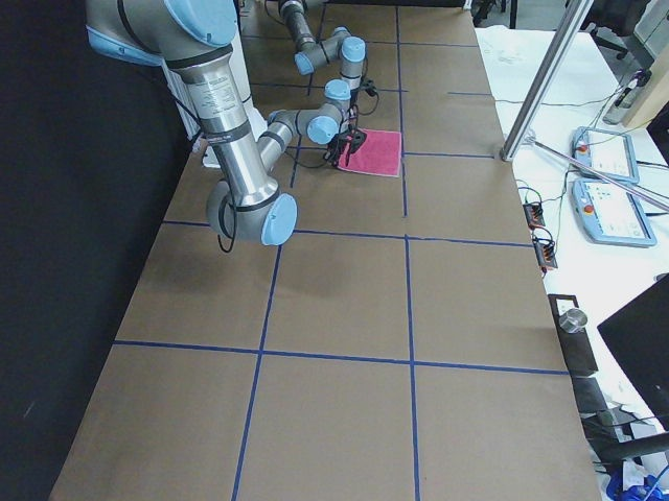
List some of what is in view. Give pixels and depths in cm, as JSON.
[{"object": "aluminium frame post", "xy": [574, 16], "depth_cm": 101.7}, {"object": "black metal plate", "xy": [577, 349], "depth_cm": 106.3}, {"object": "black office chair", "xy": [621, 17], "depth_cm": 296.4}, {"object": "small metal cylinder weight", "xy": [575, 319], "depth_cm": 108.7}]
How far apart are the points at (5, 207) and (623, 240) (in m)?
1.739
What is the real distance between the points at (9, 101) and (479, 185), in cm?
130.5
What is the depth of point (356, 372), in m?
0.991
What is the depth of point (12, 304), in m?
0.789
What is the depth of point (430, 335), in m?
1.049
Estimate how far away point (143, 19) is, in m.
0.597
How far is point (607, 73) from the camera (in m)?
1.951
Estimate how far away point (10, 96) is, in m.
0.728
